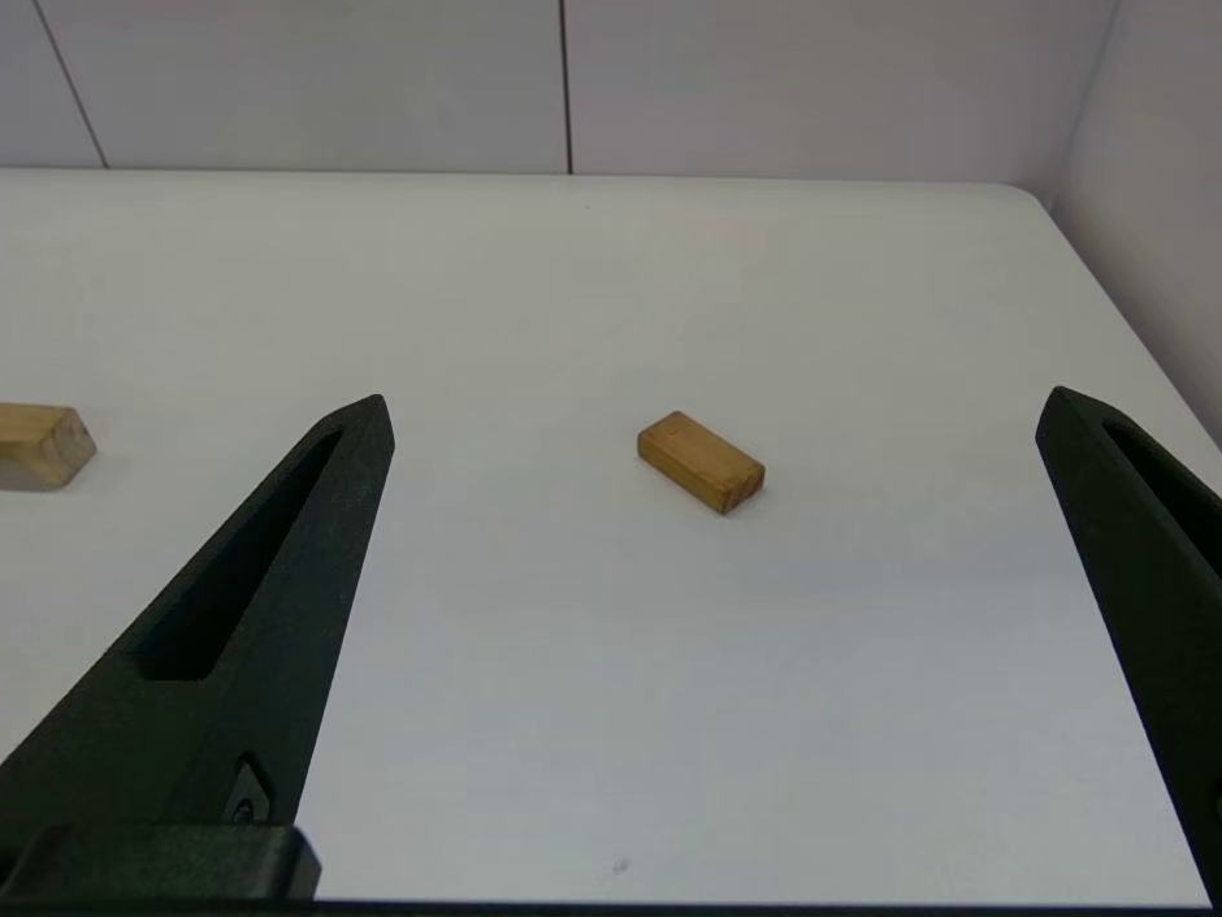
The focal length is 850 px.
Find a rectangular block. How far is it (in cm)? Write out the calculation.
Pixel: (700, 463)
Edges: (647, 427), (751, 496)
Apparent size = sqrt((751 - 647)**2 + (496 - 427)**2) = 125 px
Actual size ~ 6.0 cm
Depth = focal length * actual size / apparent size = 850 * 6.0 / 125 = 40.8 cm
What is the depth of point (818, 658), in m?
0.341
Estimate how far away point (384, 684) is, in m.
0.332
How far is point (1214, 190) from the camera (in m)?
0.473
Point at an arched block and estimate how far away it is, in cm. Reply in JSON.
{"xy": [9, 440], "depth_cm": 40.2}
